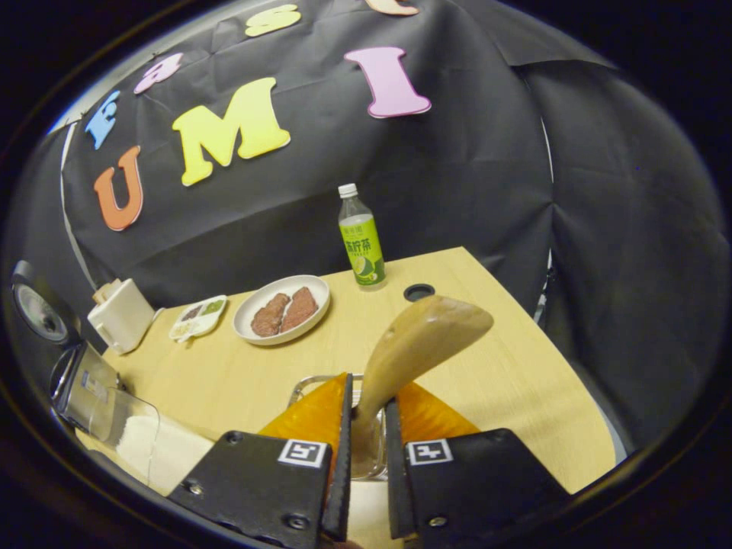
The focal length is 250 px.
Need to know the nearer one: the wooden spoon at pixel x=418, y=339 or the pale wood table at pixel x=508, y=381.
The wooden spoon sits closer.

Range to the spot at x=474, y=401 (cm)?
Around 19.9 cm.

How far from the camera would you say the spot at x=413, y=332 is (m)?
Estimated at 0.075 m.

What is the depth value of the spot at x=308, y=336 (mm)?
About 370 mm.

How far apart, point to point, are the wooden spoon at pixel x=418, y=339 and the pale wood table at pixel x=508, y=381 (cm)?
~21.6 cm

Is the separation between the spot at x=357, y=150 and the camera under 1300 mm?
Yes

